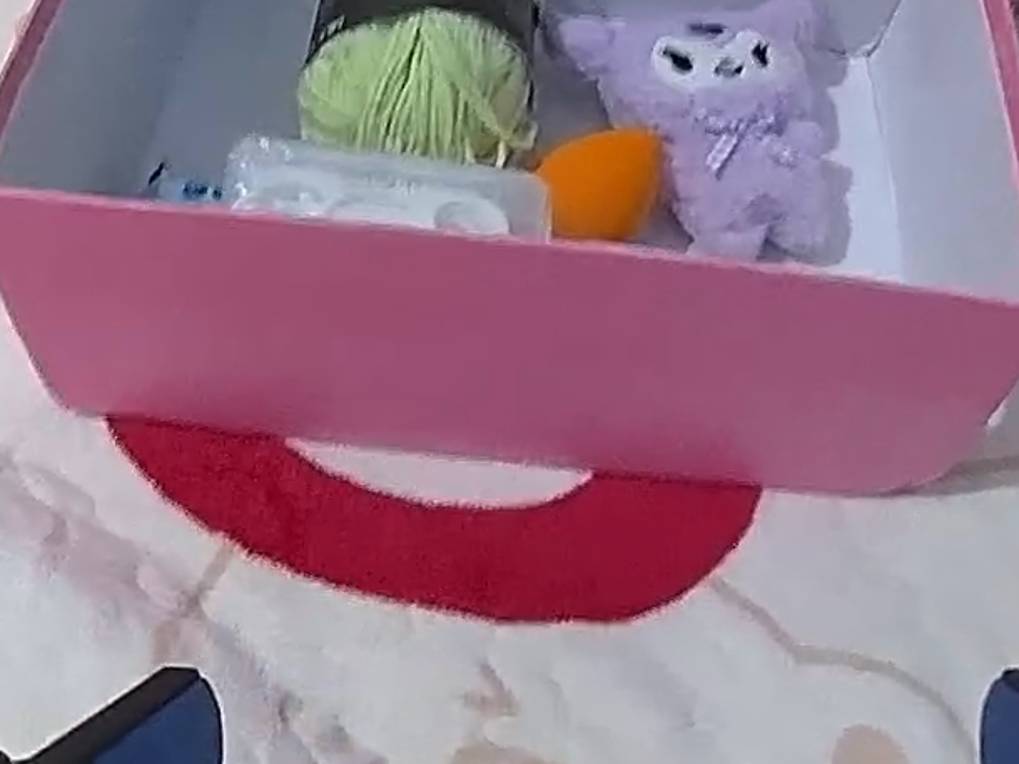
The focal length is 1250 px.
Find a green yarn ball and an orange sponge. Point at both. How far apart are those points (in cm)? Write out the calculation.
Green yarn ball: at (423, 40), depth ≈ 37.8 cm
Orange sponge: at (593, 181), depth ≈ 39.9 cm
Offset in the image plane ≈ 6.8 cm
Depth offset = 39.9 − 37.8 = 2.1 cm
Straight-line distance = √(offset in the image plane² + depth offset²) = √(6.8² + 2.1²) = 7.1 cm
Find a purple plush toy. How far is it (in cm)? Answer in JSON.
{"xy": [734, 122], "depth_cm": 42.0}
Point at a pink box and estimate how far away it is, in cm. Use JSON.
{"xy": [505, 345], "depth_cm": 32.9}
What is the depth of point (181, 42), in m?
0.456
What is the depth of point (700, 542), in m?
0.374
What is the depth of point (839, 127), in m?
0.472
